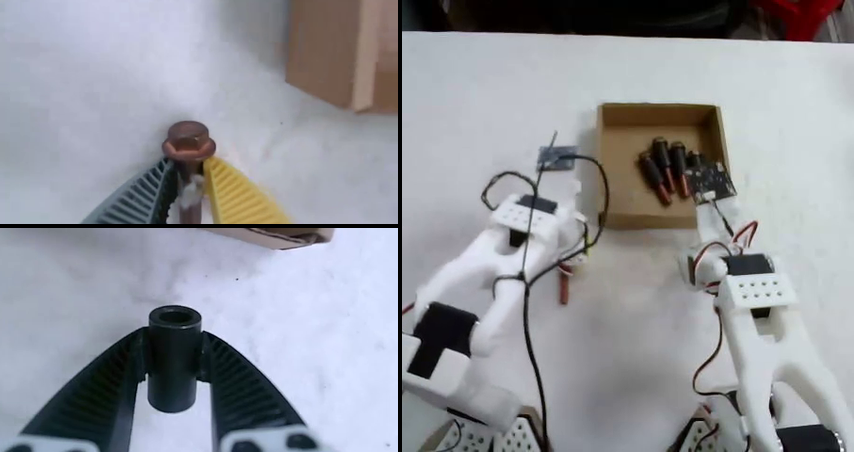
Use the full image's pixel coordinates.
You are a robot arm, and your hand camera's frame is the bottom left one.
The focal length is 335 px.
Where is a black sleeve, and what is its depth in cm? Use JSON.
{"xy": [174, 362], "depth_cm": 12.3}
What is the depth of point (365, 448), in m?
0.160
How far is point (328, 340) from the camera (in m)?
0.157
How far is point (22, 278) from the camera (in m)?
0.150
